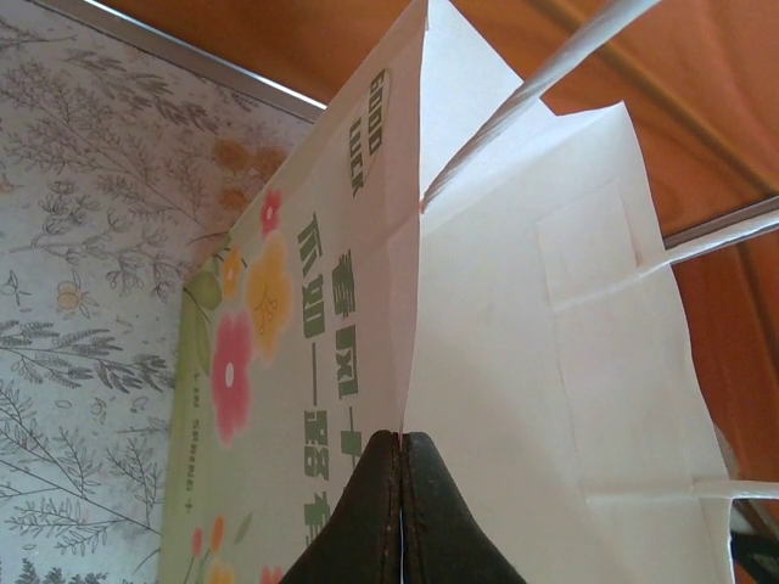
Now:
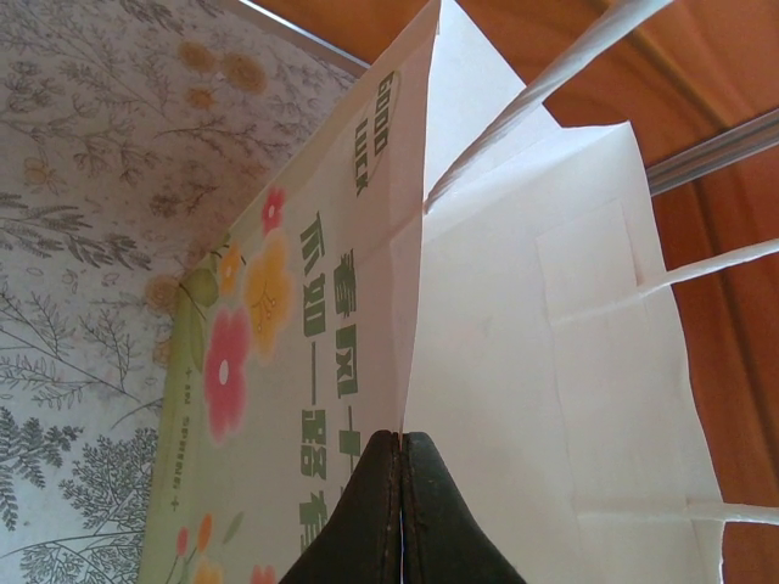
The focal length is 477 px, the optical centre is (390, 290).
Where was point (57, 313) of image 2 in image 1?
[85, 447]
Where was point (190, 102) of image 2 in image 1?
[223, 204]
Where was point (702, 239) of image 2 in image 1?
[748, 306]
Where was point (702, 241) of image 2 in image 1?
[748, 309]
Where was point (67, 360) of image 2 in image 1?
[93, 499]
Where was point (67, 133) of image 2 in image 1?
[101, 251]
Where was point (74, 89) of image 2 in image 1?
[109, 203]
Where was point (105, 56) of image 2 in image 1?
[140, 165]
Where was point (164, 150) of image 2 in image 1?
[196, 258]
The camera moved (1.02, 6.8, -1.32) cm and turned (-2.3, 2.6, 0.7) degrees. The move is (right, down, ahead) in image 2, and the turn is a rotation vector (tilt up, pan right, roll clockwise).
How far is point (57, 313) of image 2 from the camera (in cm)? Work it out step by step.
Same point in image 1: (85, 447)
Lens distortion: small
With the camera's turn undone = (85, 447) rotated by (2.3, -2.6, -0.7) degrees = (60, 434)
Shift in y = 434 − 313 = 121 px
Pixels from centre = 434 − 290 = 144 px
Depth = (focal length × move down − pixels from centre × move ahead) ÷ shift = (477 × 6.8 − 144 × (-1.32)) ÷ 121 = (3243.6 − (-190.08)) ÷ 121 = 3433.68 ÷ 121 = 28.4 cm
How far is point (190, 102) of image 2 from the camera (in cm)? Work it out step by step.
Same point in image 1: (223, 204)
Lens distortion: small
With the camera's turn undone = (223, 204) rotated by (2.3, -2.6, -0.7) degrees = (196, 185)
Shift in y = 185 − 102 = 83 px
Pixels from centre = 185 − 290 = -105 px
Depth = (focal length × move down − pixels from centre × move ahead) ÷ shift = (477 × 6.8 − (-105) × (-1.32)) ÷ 83 = (3243.6 − 138.6) ÷ 83 = 3105 ÷ 83 = 37.4 cm
